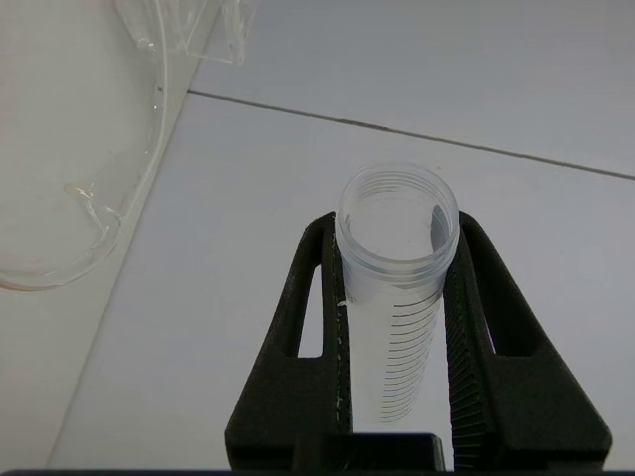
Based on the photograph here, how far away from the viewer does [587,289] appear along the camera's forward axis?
1.182 feet

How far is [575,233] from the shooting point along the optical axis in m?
0.379

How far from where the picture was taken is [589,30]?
0.464 meters

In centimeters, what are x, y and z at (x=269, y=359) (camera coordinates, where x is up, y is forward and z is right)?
(-2.9, 10.5, -1.1)

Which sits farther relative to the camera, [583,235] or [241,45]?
[241,45]

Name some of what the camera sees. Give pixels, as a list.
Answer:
- emptied test tube (397, 264)

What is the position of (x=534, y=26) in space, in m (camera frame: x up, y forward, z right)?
(0.239, 0.466, 0.245)

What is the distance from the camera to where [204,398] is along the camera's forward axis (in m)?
0.323

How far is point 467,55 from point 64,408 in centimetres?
48.0

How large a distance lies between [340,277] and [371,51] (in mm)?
380

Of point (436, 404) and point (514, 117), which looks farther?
point (514, 117)

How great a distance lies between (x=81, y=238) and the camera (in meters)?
0.295

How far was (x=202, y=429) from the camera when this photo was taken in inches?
12.42

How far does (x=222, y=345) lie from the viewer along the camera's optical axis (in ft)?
1.109

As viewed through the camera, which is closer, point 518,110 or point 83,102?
point 83,102

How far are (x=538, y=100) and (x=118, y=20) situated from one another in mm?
384

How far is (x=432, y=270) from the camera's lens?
133 mm

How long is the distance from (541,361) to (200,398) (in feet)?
0.922
